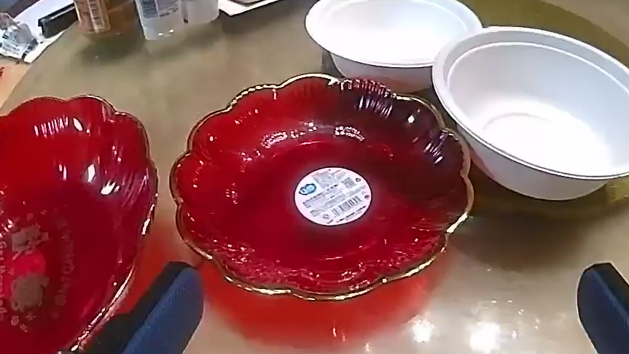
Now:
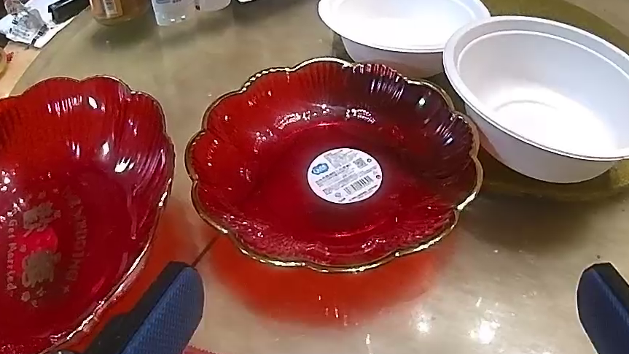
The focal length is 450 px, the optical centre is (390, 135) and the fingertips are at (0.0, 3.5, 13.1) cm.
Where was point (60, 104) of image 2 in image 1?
[46, 124]
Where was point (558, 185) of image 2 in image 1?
[552, 202]
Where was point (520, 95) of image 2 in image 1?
[513, 109]
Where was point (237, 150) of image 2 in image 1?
[223, 171]
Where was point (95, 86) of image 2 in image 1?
[81, 106]
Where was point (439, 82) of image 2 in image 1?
[428, 97]
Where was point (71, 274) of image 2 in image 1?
[59, 298]
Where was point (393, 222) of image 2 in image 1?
[382, 245]
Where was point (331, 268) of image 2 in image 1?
[317, 296]
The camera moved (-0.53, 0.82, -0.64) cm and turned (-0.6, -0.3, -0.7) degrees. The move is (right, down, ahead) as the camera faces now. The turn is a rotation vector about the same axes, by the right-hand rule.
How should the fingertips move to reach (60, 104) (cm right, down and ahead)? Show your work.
Match in image 1: (46, 124)
Lens distortion: too large to triangulate
Depth by eye: about 22.6 cm
Right of the camera: about -20.7 cm
Down from the camera: about -2.0 cm
Offset = (right, down, depth) - fingertips = (-20.7, -2.0, 22.6) - (0.0, 3.5, 13.1) = (-20.7, -5.5, 9.5) cm
Between the fingers? no
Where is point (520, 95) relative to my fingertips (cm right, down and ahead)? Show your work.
Match in image 1: (513, 109)
Lens distortion: small
Corrected for the turn = (513, 109) rotated by (0.6, 0.3, 0.7) degrees = (516, 106)
Parallax in y = 106 - 95 = 11 px
Pixels from centre = 106 - 135 = -29 px
Depth = (focal length * move down - pixels from centre * move ahead) / parallax = (450 * 0.82 - (-29) * (-0.64)) / 11 = (369 - 18.56) / 11 = 350.44 / 11 = 31.9 cm
Right of the camera: about 9.5 cm
Down from the camera: about -2.9 cm
Offset = (right, down, depth) - fingertips = (9.5, -2.9, 31.9) - (0.0, 3.5, 13.1) = (9.5, -6.4, 18.8) cm
Between the fingers? no
